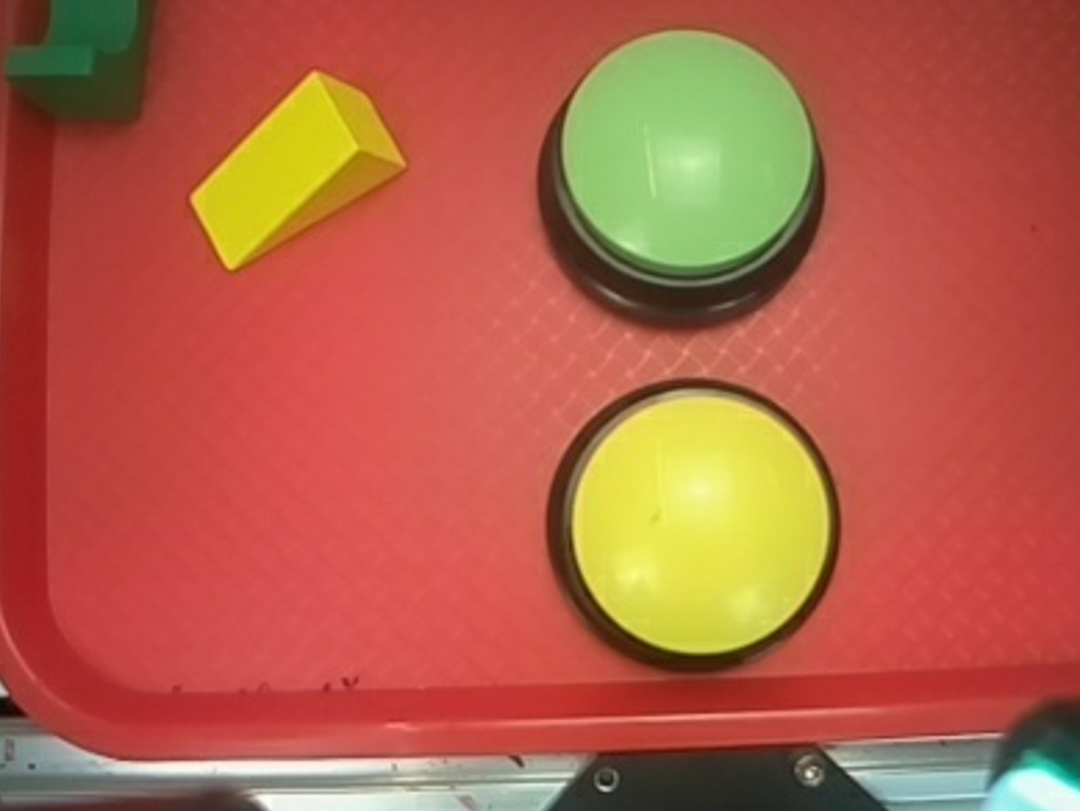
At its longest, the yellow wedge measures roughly 6.7 cm.
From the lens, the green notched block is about 28.3 cm away.
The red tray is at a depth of 28.6 cm.
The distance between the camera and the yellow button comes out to 25.1 cm.
